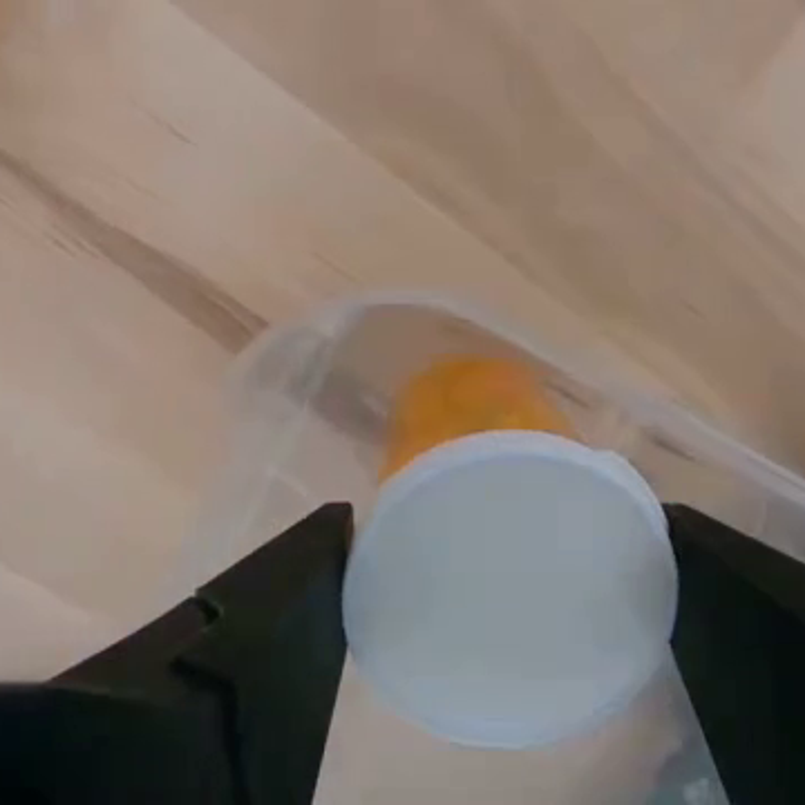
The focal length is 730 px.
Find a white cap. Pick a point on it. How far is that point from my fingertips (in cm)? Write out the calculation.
Where the fingertips would meet: pixel (519, 532), depth ~ 10.9 cm
White cap: pixel (510, 578), depth ~ 9.0 cm
Forward = object depth - fingertip depth = 9.0 - 10.9 = -1.9 cm
Right of the fingertips ~ -0.3 cm
Down from the fingertips ~ 0.3 cm
Distance = sqrt(forward**2 + right**2 + down**2) = sqrt((-1.9)**2 + (-0.3)**2 + 0.3**2) = 1.9 cm
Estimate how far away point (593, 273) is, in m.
0.165
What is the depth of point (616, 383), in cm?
17.3
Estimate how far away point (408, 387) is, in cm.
17.0
